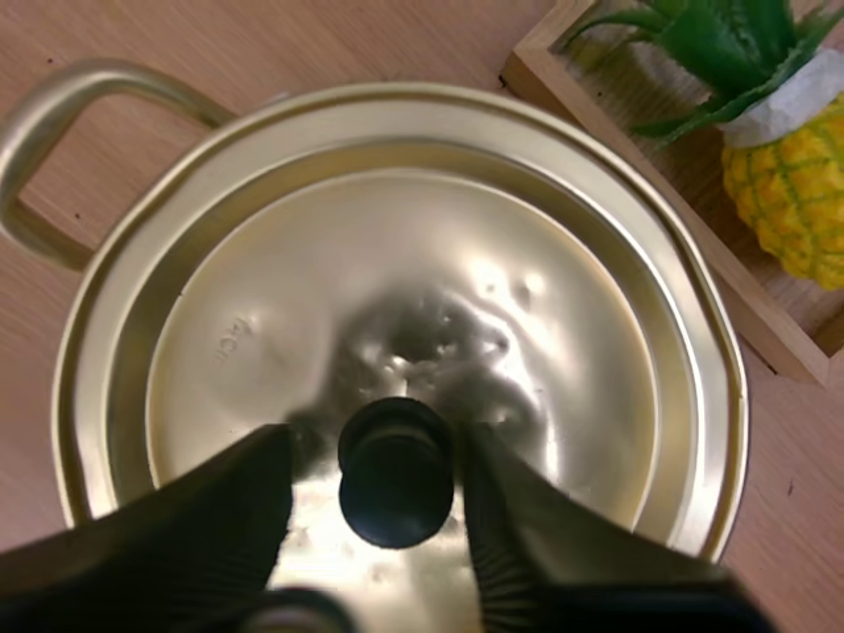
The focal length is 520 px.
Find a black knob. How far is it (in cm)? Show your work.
Pixel: (393, 476)
Endpoints: (342, 473), (454, 473)
Size in pixels = 454 - 342 = 112 px
Physical size: about 2.1 cm
Distance from the camera = focal length * physical size / size in pixels = 520 * 2.1 / 112 = 9.8 cm
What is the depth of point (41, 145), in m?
0.104
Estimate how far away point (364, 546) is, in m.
0.129
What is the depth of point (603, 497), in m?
0.131
